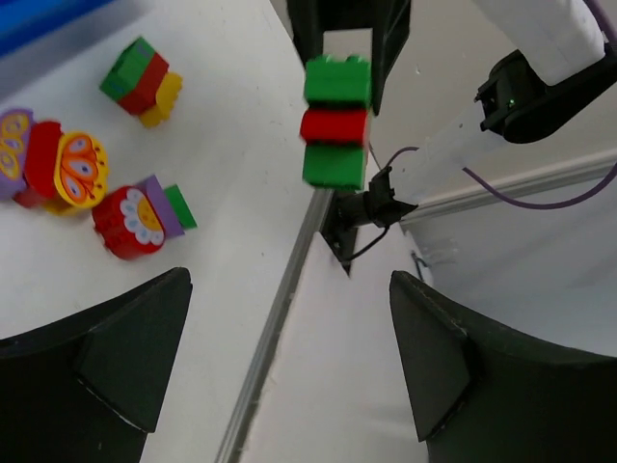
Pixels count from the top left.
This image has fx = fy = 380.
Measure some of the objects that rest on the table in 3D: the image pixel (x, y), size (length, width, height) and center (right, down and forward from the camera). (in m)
1. yellow butterfly toy block: [81, 172]; [0.064, 0.037, 0.032]; [-0.191, -0.043, 0.300] m
2. red flower toy block: [133, 221]; [0.077, 0.059, 0.032]; [-0.155, -0.013, 0.346] m
3. green red yellow block: [140, 80]; [0.063, 0.061, 0.032]; [-0.171, -0.149, 0.381] m

